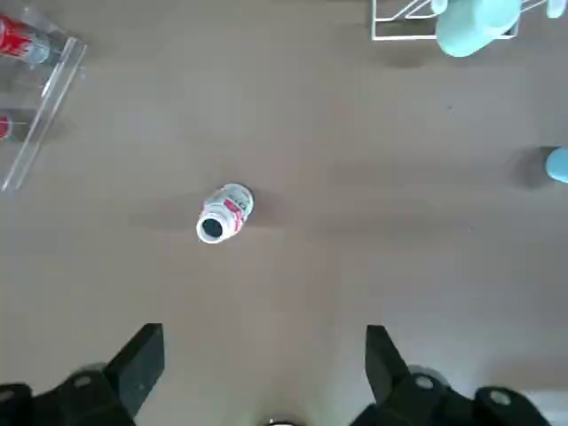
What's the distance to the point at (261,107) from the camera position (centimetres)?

About 58.1 centimetres

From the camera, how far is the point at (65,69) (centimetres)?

About 56.3 centimetres

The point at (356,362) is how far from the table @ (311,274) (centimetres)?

About 21.3 centimetres

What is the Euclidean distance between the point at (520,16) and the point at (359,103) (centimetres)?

About 28.5 centimetres

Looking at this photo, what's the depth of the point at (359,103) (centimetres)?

About 58.0 centimetres

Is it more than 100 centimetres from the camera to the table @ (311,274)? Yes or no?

No

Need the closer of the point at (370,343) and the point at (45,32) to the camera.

The point at (370,343)

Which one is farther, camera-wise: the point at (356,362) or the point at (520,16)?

The point at (356,362)

